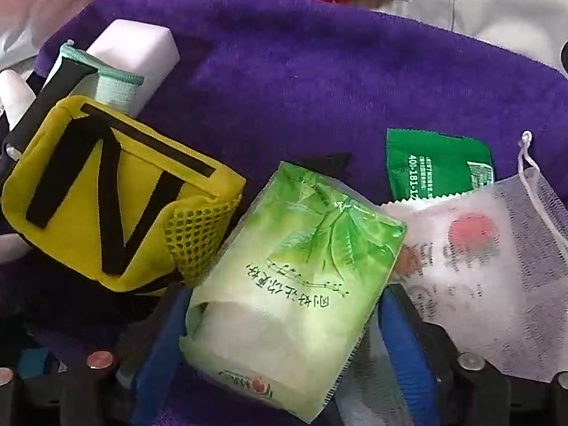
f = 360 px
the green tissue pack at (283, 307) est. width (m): 0.054
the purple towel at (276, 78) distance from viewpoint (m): 0.198
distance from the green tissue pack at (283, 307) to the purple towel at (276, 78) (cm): 13.5
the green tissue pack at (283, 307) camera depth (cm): 11.0
